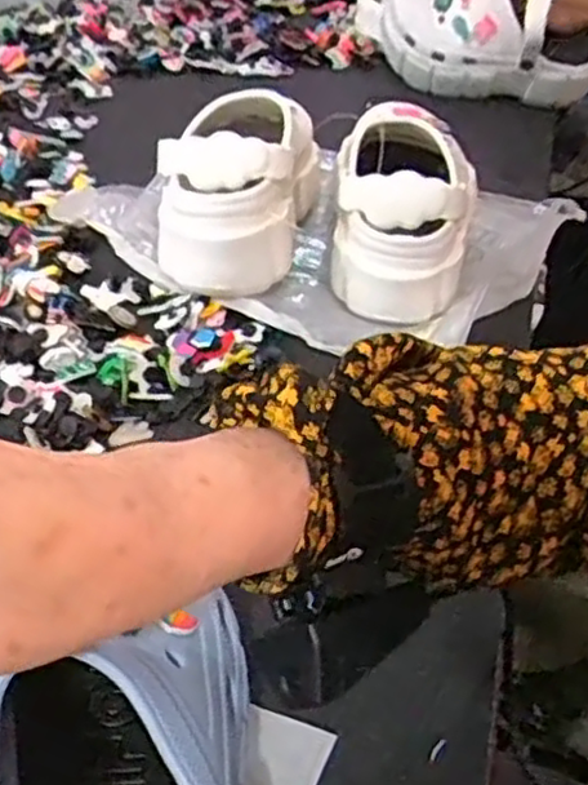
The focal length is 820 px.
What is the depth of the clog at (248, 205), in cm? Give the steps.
Opposite edges: (238, 91), (238, 298)
Real span ≈ 16.2 cm
Apparent span = 298 - 91 = 207 px
Distance from the camera = focal length * real span / apparent span = 820 * 16.2 / 207 = 64.2 cm
